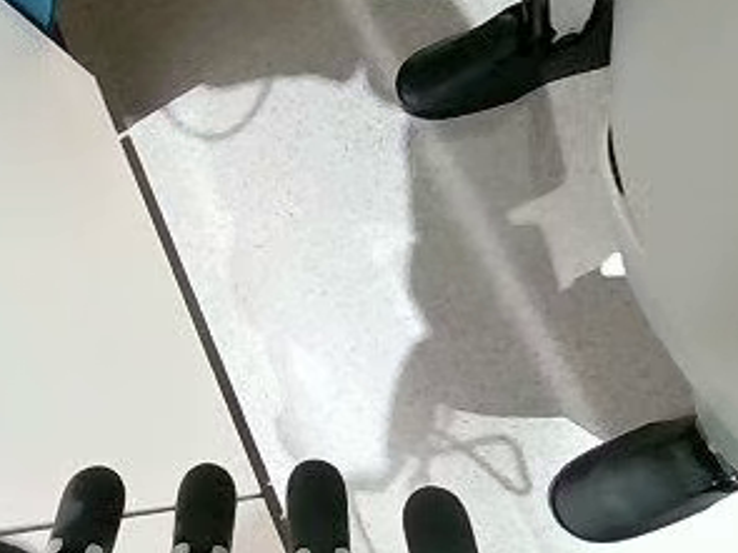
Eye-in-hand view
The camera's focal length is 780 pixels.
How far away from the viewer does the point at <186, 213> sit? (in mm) 667 mm.
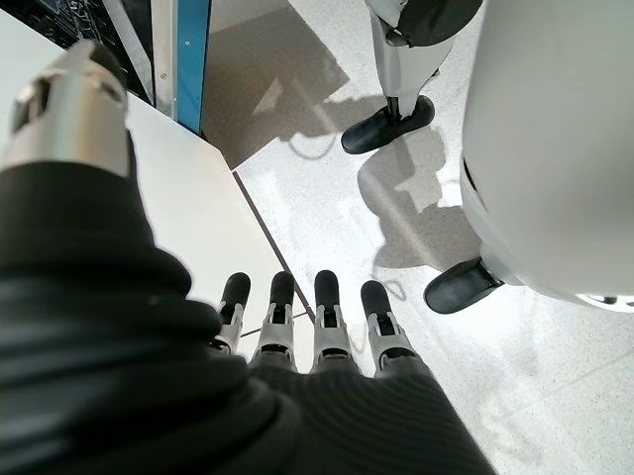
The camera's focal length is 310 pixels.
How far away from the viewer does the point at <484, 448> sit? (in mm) 459 mm.
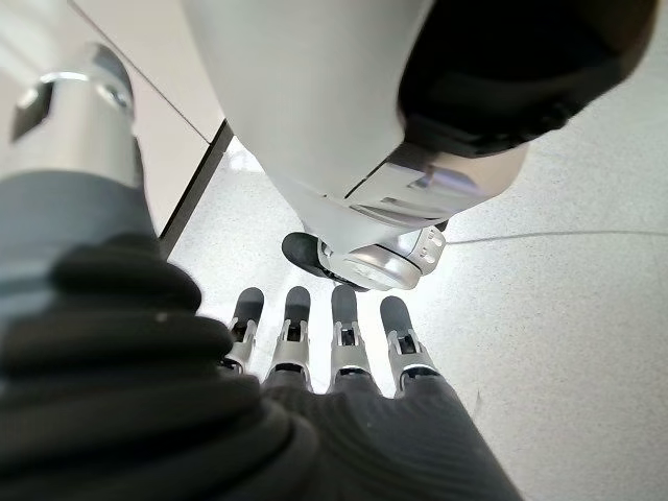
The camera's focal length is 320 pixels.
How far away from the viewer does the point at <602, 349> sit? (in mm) 555 mm.
